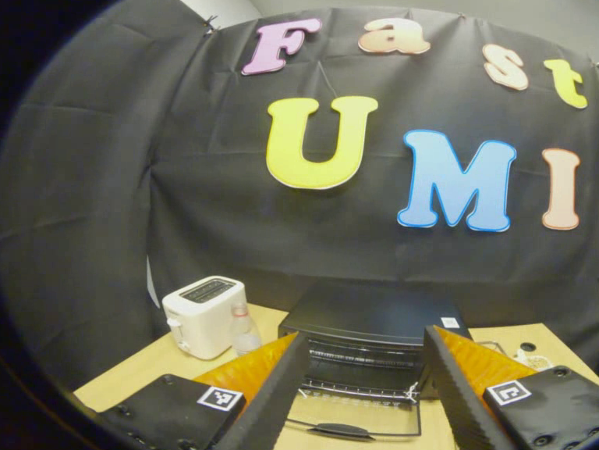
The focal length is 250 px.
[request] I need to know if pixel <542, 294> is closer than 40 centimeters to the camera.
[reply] No
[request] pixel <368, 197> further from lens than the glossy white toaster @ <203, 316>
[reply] Yes
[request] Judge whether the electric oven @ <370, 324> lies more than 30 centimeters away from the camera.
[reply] Yes
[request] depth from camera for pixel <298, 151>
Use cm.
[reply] 71.6
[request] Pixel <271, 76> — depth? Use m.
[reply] 0.738
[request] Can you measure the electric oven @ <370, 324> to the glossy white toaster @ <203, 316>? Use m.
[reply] 0.366
